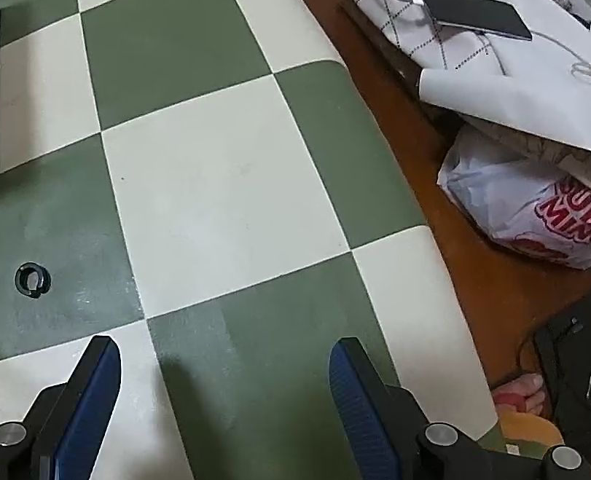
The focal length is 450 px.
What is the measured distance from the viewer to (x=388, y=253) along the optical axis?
0.517 ft

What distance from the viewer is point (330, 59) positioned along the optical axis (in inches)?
7.16

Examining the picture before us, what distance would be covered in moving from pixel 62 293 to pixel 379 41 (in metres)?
0.591

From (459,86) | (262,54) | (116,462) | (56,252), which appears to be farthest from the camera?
(459,86)

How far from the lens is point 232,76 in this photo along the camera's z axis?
0.580 feet

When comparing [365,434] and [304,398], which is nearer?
[365,434]

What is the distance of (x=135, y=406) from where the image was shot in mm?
139

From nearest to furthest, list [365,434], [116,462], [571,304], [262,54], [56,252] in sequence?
[365,434] → [116,462] → [56,252] → [262,54] → [571,304]

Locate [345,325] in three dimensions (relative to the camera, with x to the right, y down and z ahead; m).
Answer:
(0.017, 0.029, 0.150)

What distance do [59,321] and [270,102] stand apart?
11.7cm

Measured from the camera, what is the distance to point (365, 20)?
598 mm

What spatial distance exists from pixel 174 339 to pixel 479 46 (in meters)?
0.508

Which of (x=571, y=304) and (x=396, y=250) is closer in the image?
(x=396, y=250)

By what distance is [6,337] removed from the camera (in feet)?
0.466

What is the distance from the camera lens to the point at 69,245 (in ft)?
0.504

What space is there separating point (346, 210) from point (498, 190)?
45.4 cm

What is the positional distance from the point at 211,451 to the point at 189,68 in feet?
0.494

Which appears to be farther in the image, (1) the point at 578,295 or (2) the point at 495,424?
(1) the point at 578,295

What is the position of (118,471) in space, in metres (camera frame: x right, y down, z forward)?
(-0.058, 0.081, 0.131)

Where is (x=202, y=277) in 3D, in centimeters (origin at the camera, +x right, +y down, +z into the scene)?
(-3.2, 1.3, 15.2)

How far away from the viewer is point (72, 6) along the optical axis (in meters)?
0.189

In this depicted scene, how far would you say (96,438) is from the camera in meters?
0.082

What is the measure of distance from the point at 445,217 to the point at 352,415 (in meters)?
0.577
